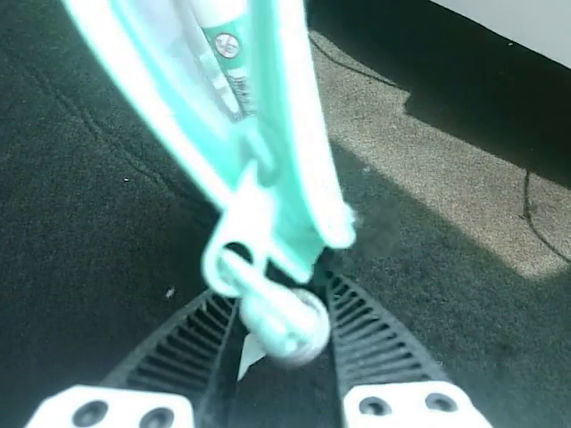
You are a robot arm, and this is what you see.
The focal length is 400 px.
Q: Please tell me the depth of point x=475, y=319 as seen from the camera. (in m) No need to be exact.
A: 0.26 m
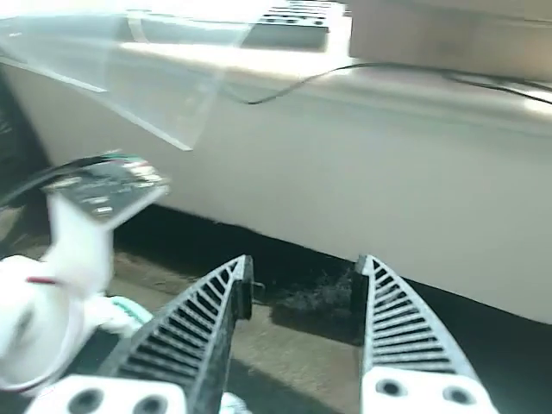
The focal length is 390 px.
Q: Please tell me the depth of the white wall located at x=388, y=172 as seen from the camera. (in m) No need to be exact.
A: 0.40 m
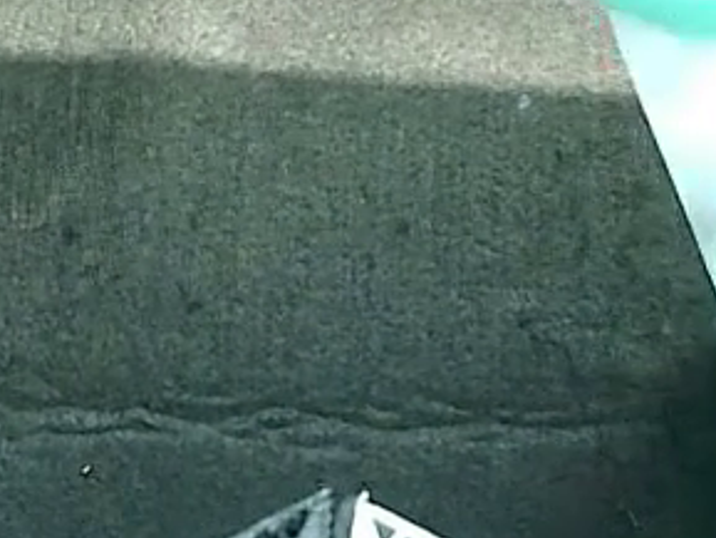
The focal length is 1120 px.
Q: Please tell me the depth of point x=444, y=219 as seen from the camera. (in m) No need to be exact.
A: 0.34 m
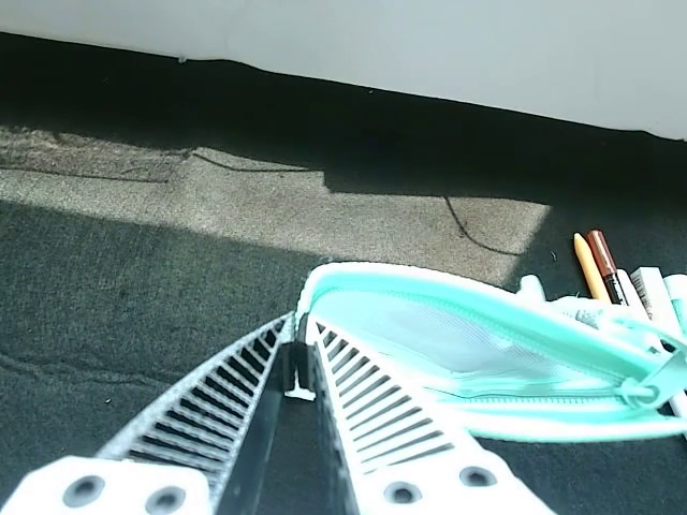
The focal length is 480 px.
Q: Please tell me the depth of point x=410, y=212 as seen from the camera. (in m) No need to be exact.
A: 0.36 m
